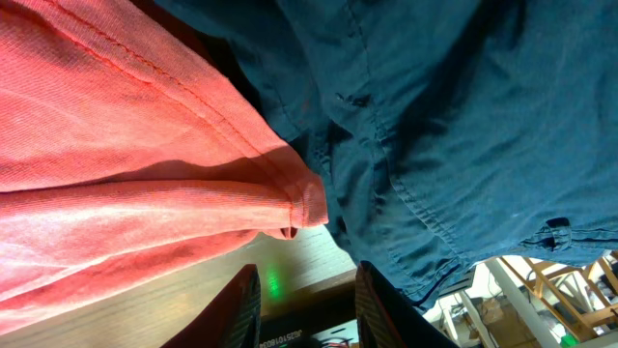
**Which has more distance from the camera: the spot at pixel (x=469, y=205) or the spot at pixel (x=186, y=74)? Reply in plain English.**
The spot at pixel (x=469, y=205), by depth.

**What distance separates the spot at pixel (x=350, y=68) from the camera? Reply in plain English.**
Depth: 113 mm.

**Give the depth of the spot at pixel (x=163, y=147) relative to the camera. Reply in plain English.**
The depth is 136 mm.

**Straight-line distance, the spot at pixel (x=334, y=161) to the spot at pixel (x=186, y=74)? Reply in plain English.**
Somewhere around 82 mm.

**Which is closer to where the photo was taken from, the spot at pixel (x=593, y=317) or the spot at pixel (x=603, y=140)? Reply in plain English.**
The closer one is the spot at pixel (x=603, y=140).

